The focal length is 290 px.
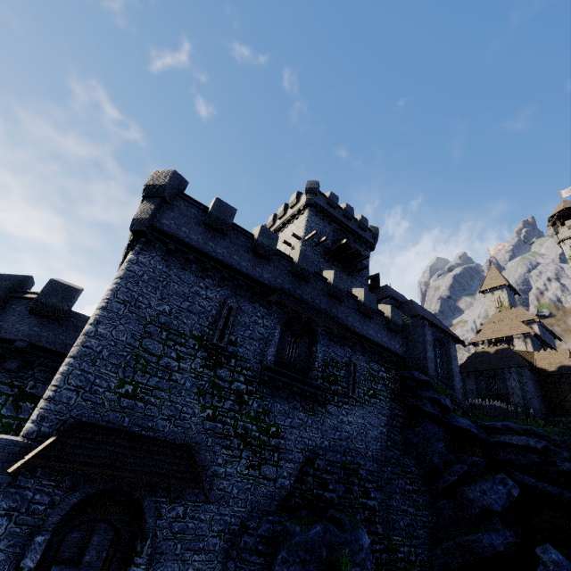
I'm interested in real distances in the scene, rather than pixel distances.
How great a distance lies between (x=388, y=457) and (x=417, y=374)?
244 inches

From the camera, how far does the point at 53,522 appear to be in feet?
29.2

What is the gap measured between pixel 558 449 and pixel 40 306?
3188cm

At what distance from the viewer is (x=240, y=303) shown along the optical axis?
15.5 m

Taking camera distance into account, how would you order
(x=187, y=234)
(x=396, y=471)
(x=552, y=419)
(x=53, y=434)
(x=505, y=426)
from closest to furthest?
(x=53, y=434) < (x=187, y=234) < (x=396, y=471) < (x=505, y=426) < (x=552, y=419)

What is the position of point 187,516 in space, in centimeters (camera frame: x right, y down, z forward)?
(-377, 890, 1102)

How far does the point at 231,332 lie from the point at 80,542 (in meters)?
11.7

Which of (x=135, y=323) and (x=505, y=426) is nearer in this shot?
(x=135, y=323)

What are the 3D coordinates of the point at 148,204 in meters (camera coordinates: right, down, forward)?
(-6.76, -3.99, 14.09)

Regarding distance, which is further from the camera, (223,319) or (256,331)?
(256,331)

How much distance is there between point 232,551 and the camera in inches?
447

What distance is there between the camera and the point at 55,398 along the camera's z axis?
10.1 meters

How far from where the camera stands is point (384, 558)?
46.7 ft

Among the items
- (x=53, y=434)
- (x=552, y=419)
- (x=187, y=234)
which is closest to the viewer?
(x=53, y=434)

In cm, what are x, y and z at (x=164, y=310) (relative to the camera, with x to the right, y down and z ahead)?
(-555, 117, 1312)

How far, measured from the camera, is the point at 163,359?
1241cm

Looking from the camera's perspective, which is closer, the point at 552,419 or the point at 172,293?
the point at 172,293

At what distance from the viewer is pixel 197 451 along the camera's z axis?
39.2 feet

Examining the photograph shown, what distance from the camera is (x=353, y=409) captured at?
17.6 metres

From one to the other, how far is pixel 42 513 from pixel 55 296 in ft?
30.3

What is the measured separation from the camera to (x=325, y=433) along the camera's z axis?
15.9 m

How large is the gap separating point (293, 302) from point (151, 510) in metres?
11.0

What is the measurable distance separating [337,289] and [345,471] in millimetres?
10473
